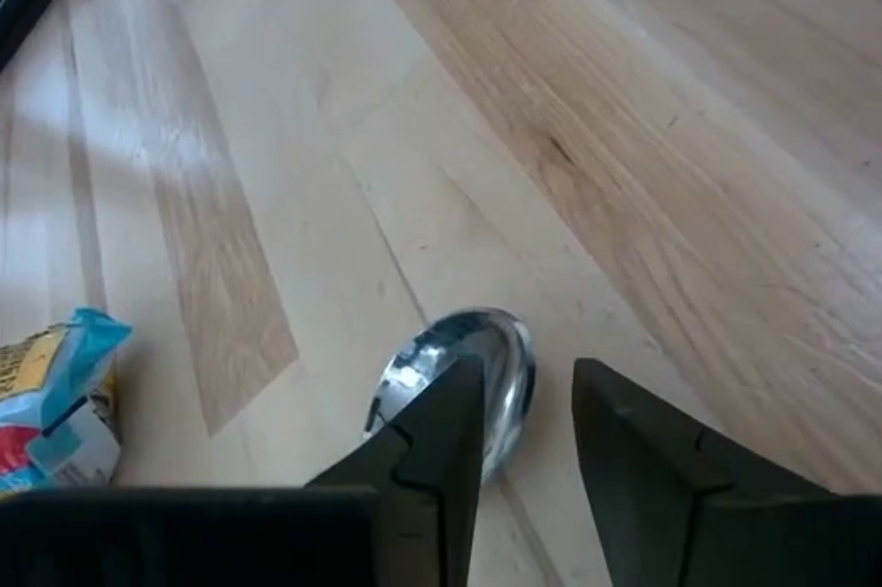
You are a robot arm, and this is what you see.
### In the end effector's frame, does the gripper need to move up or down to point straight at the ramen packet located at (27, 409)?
Move the gripper down.

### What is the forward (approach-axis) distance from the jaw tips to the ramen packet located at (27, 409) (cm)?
The ramen packet located at (27, 409): 5.0 cm.

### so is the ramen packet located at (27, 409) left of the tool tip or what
Yep

